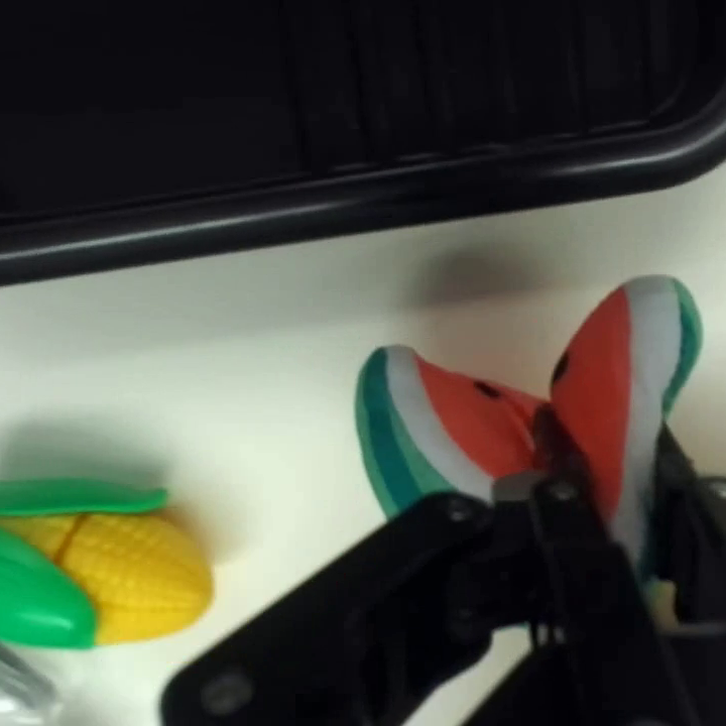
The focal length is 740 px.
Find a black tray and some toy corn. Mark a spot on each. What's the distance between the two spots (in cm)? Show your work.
Black tray: pixel (59, 137), depth ~ 20.0 cm
Toy corn: pixel (50, 561), depth ~ 19.2 cm
Gap across the image ~ 11.2 cm
Depth gap = 20.0 - 19.2 = 0.8 cm
Distance = sqrt(gap across the image**2 + depth gap**2) = sqrt(11.2**2 + 0.8**2) = 11.2 cm
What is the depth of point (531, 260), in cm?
21.0
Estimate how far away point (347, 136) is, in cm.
19.8
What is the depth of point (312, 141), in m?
0.198
